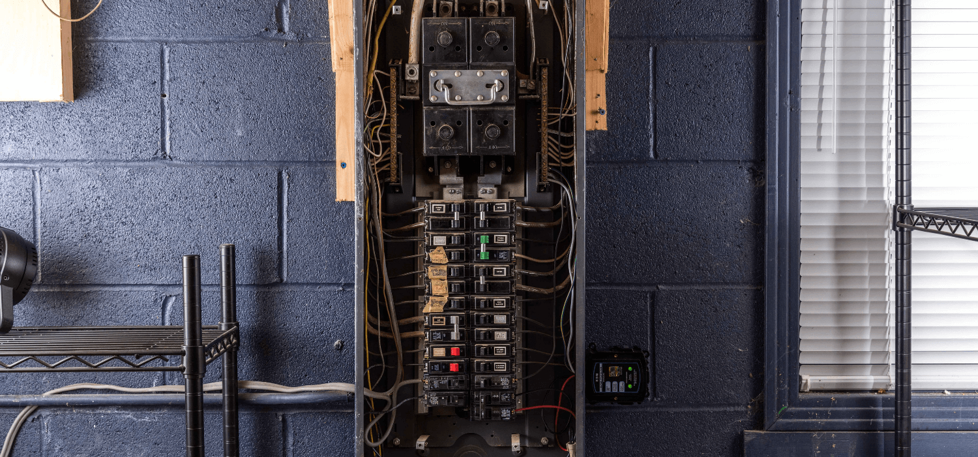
I want to know how far the concrete block near (156,224) is from the camera.
=> Somewhere near 1202 mm.
How wide should I open the fingers to get around the row of circuit breakers near (469,307)?
=> Somewhere near 141 mm.
i need the depth for the row of circuit breakers near (469,307)
=> Roughly 1047 mm.
In actual size, not how it looks in the picture, is the metal bracket near (469,86) or the concrete block near (156,224) bigger?
=> my pick is the concrete block
How long do you think the row of circuit breakers near (469,307) is?
=> It's 342 mm long.
Okay, and how long is the metal handle near (473,102)?
=> I'd put the metal handle near (473,102) at 90 mm.
